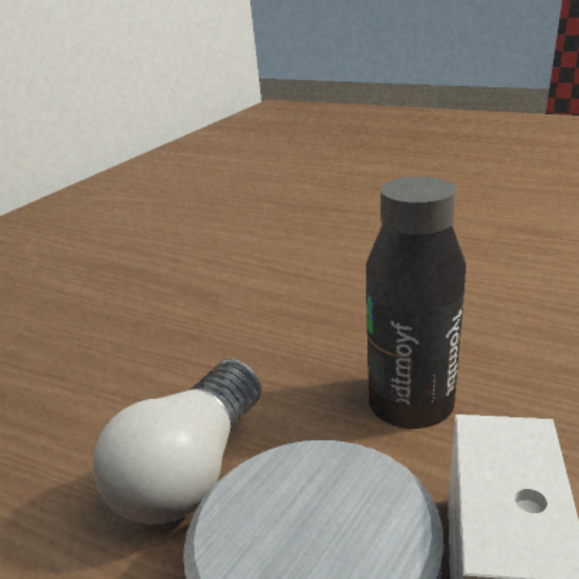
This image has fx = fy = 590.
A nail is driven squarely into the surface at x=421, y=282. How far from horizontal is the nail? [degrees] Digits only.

19

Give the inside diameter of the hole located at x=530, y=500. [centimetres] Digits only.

1

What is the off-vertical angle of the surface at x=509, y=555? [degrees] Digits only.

90

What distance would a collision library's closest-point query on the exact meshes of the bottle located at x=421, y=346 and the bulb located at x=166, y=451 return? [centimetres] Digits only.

5

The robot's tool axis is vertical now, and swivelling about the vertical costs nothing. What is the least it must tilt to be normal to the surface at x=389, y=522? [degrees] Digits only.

0

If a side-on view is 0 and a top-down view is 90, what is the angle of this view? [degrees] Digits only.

29

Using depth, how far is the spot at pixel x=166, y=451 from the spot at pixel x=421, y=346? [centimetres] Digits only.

11

